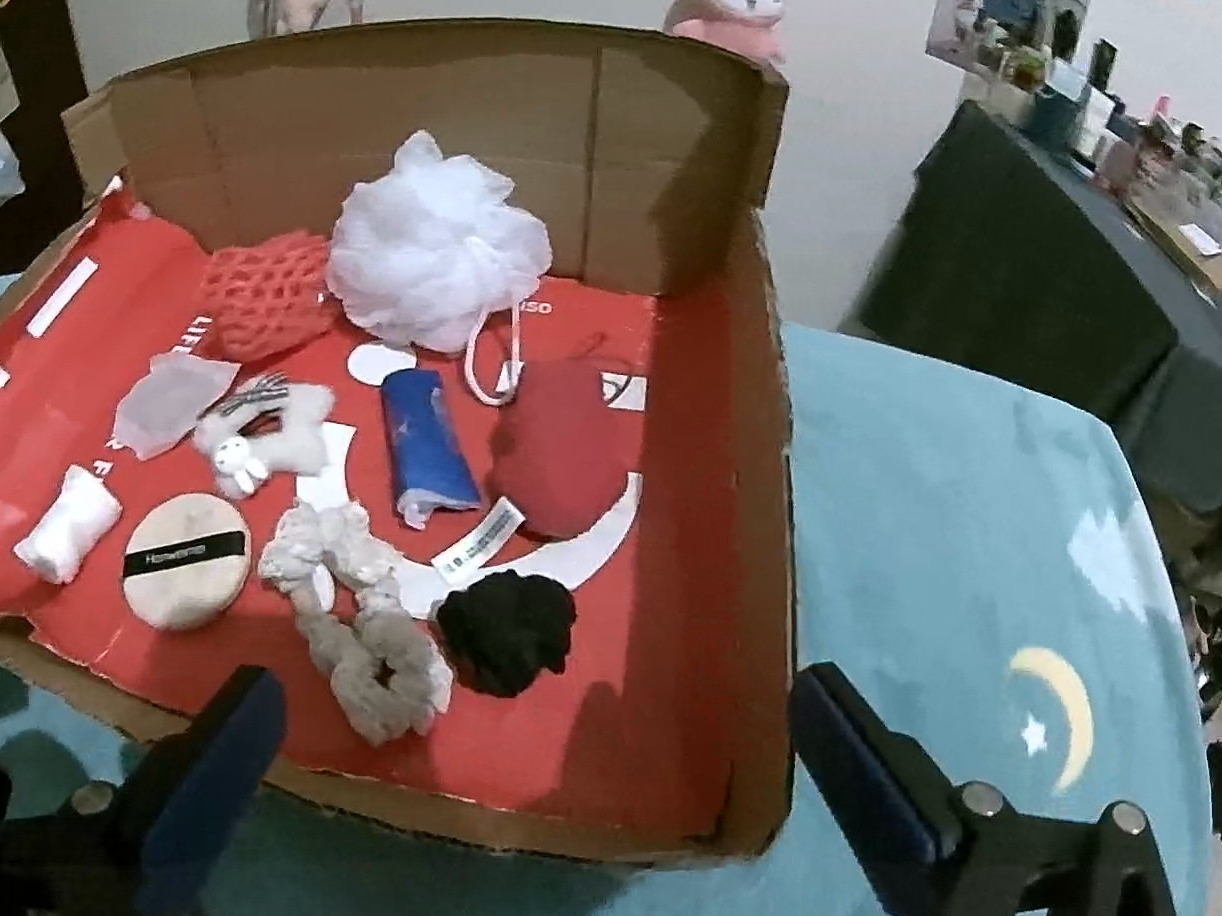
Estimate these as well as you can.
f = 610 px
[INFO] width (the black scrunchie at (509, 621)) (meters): 0.041
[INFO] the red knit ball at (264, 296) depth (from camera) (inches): 9.3
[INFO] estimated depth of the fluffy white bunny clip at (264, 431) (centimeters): 23.0
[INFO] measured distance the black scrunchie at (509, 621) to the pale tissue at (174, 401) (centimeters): 19.0
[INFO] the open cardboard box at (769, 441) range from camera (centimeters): 16.6
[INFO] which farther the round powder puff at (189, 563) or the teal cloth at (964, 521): teal cloth
